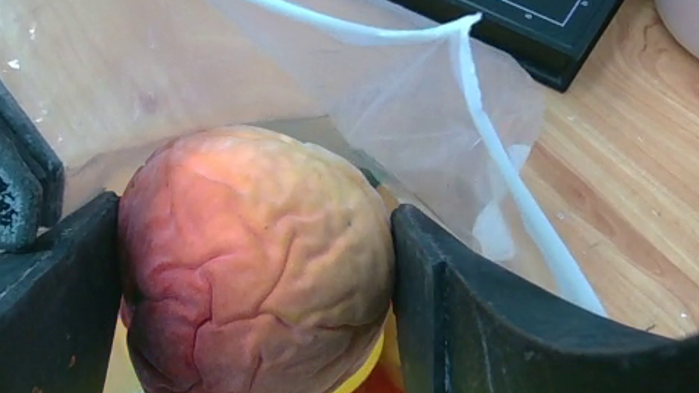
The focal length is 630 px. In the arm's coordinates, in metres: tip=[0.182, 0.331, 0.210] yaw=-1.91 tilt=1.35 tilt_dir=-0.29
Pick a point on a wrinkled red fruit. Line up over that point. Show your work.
Wrinkled red fruit: at (252, 257)
Where the gripper would land: (257, 211)
Gap right in the image: about 0.007 m
Gap up in the image: about -0.019 m
Image right, in the arm's axes = (cos(yaw), sin(yaw)) = (cos(-1.91), sin(-1.91)) = (-0.333, -0.943)
Image up, in the arm's axes = (-sin(yaw), cos(yaw)) = (0.943, -0.333)
Move = gap right * image right + gap up * image up = 0.007 * (-0.333, -0.943) + (-0.019) * (0.943, -0.333) = (-0.020, 0.000) m
Target = tip + move = (0.182, 0.331) + (-0.020, 0.000) = (0.162, 0.331) m
Length of the move = sqrt((-0.020)^2 + 0.000^2) = 0.02000 m
Lined up to begin with (within 0.02 m)? 0.02000 >= 0.02, so no
